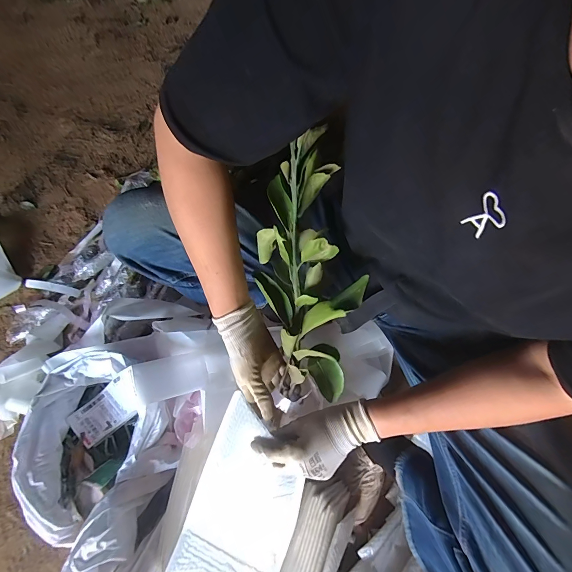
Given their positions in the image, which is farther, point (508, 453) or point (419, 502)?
point (419, 502)

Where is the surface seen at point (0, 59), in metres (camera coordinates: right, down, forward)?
(-0.846, -0.672, 0.969)

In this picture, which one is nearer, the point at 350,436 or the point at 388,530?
the point at 350,436

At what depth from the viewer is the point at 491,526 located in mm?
376

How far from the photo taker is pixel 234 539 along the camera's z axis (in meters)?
0.550

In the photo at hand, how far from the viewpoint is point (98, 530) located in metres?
0.531

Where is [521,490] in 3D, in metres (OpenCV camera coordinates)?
(0.271, 0.236, 0.377)

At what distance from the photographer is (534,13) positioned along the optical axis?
0.147 meters

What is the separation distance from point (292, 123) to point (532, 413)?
0.392m

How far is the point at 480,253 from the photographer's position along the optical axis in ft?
0.839

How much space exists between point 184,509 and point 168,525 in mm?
50

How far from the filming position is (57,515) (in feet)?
1.884

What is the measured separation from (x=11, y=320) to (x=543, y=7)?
1044mm

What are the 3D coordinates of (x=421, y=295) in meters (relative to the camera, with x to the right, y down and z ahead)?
(0.160, 0.012, 0.387)

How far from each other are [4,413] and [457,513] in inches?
34.67

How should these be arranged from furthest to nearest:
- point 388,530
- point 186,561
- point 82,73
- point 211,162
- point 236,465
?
point 82,73, point 388,530, point 186,561, point 236,465, point 211,162

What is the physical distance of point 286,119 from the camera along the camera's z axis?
29.0 centimetres

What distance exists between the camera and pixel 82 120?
0.936m

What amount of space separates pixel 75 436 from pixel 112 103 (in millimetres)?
892

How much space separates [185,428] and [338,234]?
486 millimetres

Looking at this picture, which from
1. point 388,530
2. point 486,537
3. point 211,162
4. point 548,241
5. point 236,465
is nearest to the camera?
point 548,241

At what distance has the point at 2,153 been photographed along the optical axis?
0.909 meters

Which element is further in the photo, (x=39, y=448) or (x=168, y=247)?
(x=39, y=448)
